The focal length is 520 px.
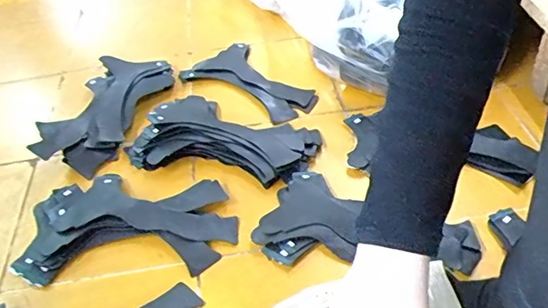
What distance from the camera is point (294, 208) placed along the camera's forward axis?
0.541 meters

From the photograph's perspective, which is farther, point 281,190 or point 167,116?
point 167,116

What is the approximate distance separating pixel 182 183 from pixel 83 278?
0.503 feet

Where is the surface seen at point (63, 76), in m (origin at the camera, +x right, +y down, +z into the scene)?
(-0.328, -0.121, 0.808)

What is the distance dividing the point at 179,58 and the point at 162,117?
188 millimetres

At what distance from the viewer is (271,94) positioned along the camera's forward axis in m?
0.703

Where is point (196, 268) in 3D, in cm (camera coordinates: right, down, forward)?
(-7.8, 11.6, 52.2)

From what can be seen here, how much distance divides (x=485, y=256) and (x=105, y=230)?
0.386 meters

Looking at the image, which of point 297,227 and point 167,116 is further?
point 167,116

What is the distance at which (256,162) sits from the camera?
1.972ft

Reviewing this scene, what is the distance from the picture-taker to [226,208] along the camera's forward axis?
567mm

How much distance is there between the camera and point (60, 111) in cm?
75.3

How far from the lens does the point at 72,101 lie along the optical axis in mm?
768

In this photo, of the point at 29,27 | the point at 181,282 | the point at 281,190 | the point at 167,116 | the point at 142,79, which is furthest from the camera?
the point at 29,27

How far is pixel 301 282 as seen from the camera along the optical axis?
0.494 metres

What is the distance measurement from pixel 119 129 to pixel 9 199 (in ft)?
0.507

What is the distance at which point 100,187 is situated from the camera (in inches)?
23.59

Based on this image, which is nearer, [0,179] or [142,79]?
[0,179]

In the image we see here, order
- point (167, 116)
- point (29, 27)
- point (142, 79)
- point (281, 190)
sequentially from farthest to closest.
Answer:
1. point (29, 27)
2. point (142, 79)
3. point (167, 116)
4. point (281, 190)

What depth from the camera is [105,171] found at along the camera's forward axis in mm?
629

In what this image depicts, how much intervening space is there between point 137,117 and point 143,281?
251 millimetres

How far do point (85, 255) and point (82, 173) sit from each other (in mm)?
129

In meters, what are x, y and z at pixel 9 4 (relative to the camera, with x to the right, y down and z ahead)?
(-0.538, -0.306, 1.053)
